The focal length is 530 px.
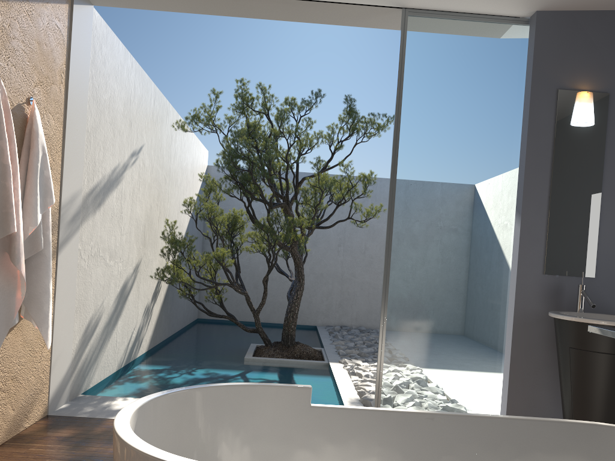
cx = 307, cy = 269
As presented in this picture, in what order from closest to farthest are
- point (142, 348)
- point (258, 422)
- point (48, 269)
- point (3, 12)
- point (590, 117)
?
point (258, 422) < point (3, 12) < point (48, 269) < point (590, 117) < point (142, 348)

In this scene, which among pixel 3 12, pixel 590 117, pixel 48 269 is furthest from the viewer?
pixel 590 117

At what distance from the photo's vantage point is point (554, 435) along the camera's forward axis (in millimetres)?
2087

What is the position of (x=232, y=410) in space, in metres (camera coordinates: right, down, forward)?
(-0.28, 0.54, 2.02)

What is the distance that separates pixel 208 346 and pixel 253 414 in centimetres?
521

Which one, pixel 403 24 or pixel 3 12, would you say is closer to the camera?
pixel 3 12

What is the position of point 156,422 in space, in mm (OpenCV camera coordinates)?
(-507, 517, 1785)

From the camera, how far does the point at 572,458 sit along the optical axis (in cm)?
208

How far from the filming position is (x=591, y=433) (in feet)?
6.83

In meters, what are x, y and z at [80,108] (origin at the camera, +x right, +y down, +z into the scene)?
(-1.66, -1.17, 3.88)

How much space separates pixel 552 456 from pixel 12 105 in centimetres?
322

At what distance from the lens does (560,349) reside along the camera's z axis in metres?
3.28

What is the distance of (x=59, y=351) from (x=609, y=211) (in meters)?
3.99

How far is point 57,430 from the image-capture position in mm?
3416

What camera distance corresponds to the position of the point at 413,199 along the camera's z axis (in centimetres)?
374

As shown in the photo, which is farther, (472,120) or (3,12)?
(472,120)

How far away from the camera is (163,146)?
6.33 metres

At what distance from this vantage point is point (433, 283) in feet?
12.3

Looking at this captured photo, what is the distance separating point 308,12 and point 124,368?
3745mm

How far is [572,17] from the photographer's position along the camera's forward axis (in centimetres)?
363

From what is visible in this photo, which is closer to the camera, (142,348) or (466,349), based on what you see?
(466,349)

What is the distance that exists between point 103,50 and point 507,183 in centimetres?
330

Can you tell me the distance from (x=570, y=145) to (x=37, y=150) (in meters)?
3.43
